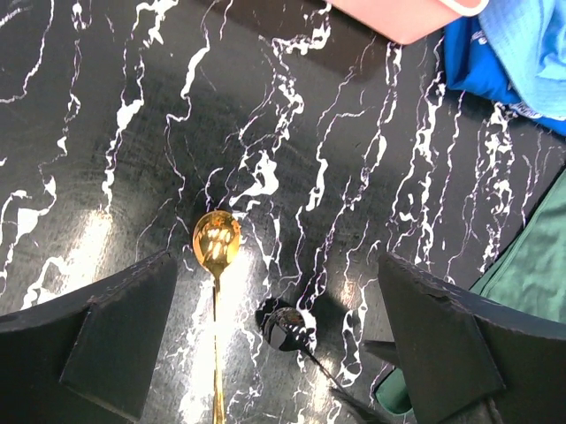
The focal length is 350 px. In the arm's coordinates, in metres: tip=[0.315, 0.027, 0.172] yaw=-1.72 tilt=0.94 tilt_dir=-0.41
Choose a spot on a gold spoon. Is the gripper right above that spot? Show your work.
Gold spoon: pixel (217, 242)
Spot straight below the gripper: (224, 243)
Gap right in the picture ≈ -0.005 m
Gap up in the picture ≈ 0.001 m
Picture right, in the arm's axes = (cos(yaw), sin(yaw)) = (cos(-1.72), sin(-1.72)) = (-0.149, -0.989)
Picture up, in the arm's axes = (-sin(yaw), cos(yaw)) = (0.989, -0.149)
Move = gap right × picture right + gap up × picture up = -0.005 × (-0.149, -0.989) + 0.001 × (0.989, -0.149) = (0.002, 0.005) m
Target = tip + move = (0.315, 0.027) + (0.002, 0.005) = (0.317, 0.032) m
Distance to move = √(0.002² + 0.005²) = 0.005 m
Lined up (within 0.02 m)? 0.005 < 0.02, so yes
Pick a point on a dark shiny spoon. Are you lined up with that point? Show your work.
Dark shiny spoon: pixel (285, 326)
Spot straight below the gripper: (224, 243)
Gap right in the picture ≈ 0.063 m
Gap up in the picture ≈ -0.077 m
Picture right, in the arm's axes = (cos(yaw), sin(yaw)) = (cos(-1.72), sin(-1.72)) = (-0.149, -0.989)
Picture up, in the arm's axes = (-sin(yaw), cos(yaw)) = (0.989, -0.149)
Move = gap right × picture right + gap up × picture up = 0.063 × (-0.149, -0.989) + (-0.077) × (0.989, -0.149) = (-0.086, -0.051) m
Target = tip + move = (0.315, 0.027) + (-0.086, -0.051) = (0.229, -0.024) m
Distance to move = √((-0.086)² + (-0.051)²) = 0.100 m
Lined up (within 0.02 m)? 0.100 ≥ 0.02, so no
